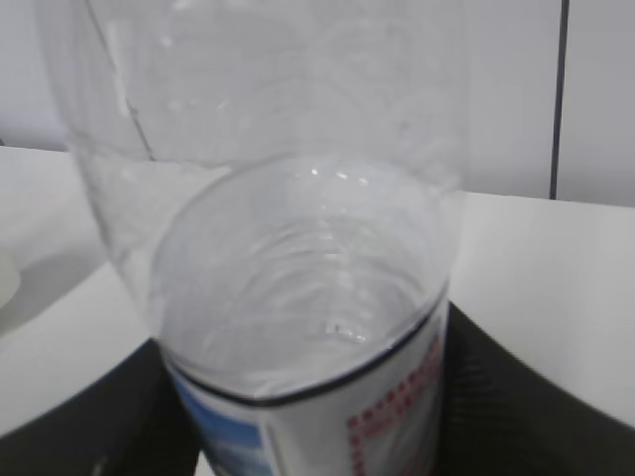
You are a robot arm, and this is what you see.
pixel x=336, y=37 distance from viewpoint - 322 mm
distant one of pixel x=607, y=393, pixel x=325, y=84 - pixel x=325, y=84
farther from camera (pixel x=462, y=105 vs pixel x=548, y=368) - pixel x=462, y=105
